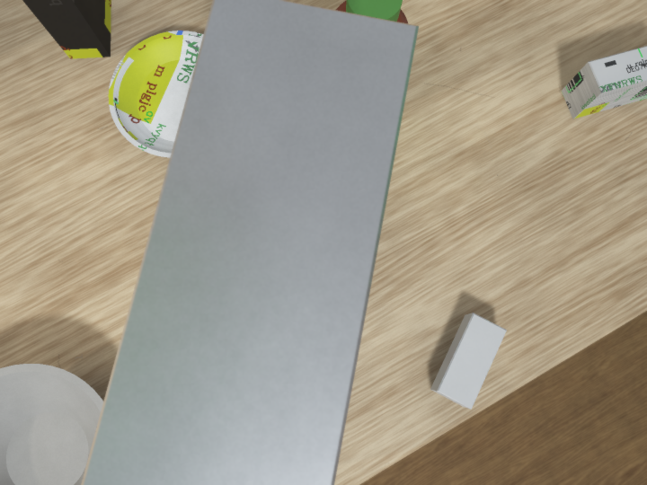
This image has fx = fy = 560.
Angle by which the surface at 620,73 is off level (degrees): 0
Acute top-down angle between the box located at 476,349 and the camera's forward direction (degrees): 23
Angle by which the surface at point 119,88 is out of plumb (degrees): 43
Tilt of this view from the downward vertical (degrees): 12
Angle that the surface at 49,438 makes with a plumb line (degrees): 90
